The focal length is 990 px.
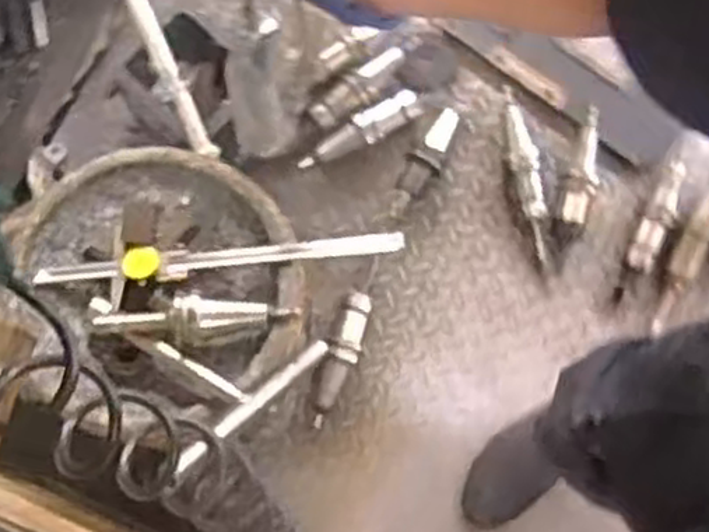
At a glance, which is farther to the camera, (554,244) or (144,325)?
(554,244)

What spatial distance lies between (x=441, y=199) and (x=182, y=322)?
50.3 centimetres

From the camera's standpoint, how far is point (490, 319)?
136.2 cm

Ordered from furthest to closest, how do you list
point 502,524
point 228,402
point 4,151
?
1. point 502,524
2. point 228,402
3. point 4,151

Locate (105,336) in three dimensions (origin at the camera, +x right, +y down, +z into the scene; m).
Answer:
(-0.252, 0.072, 1.003)

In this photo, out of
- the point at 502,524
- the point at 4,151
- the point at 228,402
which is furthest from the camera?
the point at 502,524

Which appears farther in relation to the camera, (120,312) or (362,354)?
(362,354)

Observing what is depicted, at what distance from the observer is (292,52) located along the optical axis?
1.135 m

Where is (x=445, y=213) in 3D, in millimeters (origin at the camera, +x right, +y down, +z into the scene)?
(127, -73, 1378)

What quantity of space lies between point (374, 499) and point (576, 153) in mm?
541

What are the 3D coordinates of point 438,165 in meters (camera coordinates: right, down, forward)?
(0.117, -0.139, 1.380)

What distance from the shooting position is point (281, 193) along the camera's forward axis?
54.92 inches

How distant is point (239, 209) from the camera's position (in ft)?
3.452

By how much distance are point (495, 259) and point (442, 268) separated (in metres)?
0.075

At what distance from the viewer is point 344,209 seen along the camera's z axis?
1.406 meters

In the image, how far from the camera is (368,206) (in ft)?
4.616

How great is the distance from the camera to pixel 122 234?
1.053 meters

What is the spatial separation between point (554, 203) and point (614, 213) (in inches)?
3.17

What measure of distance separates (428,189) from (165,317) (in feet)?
1.646

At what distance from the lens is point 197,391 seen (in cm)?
100.0

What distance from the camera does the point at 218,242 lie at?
1.060 m

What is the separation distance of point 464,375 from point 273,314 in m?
0.422

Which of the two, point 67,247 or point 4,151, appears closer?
point 4,151
